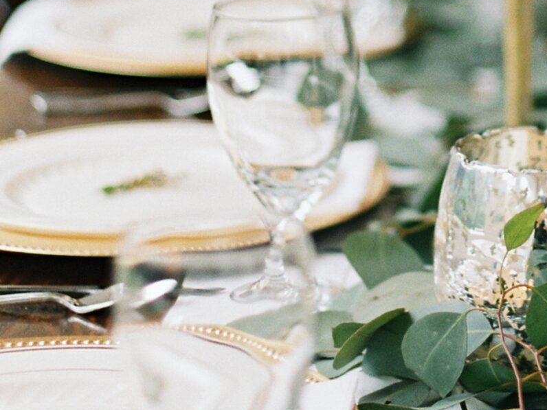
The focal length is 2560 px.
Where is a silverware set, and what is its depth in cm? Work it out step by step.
Location: (120, 104)
Opposite edges: (31, 104), (207, 104)
Size in pixels = 207 - 31 = 176 px
Physical size ≈ 12.4 cm
Depth = focal length · physical size / size in pixels = 2560 · 12.4 / 176 = 180.4 cm
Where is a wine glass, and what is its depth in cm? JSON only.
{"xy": [216, 406], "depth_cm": 111.6}
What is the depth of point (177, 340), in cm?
113.1
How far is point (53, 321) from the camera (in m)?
1.407
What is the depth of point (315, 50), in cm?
141.7
